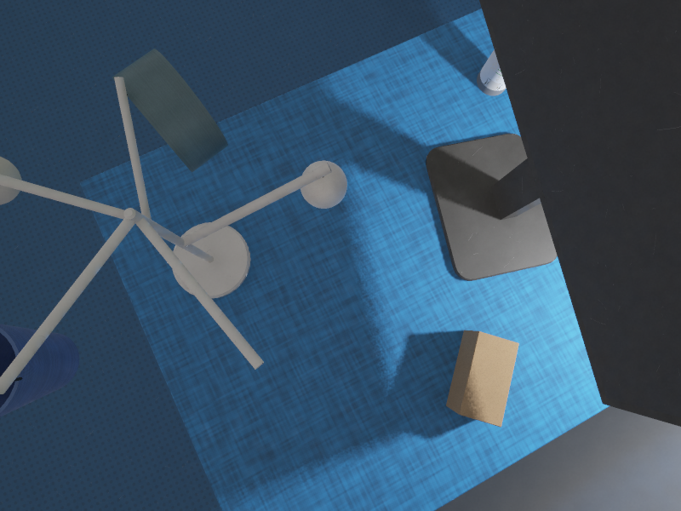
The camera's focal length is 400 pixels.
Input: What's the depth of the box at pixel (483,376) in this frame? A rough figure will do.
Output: ~0.54 m
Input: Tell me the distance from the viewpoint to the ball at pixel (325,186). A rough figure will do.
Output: ~0.45 m
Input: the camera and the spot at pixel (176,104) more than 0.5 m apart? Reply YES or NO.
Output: NO
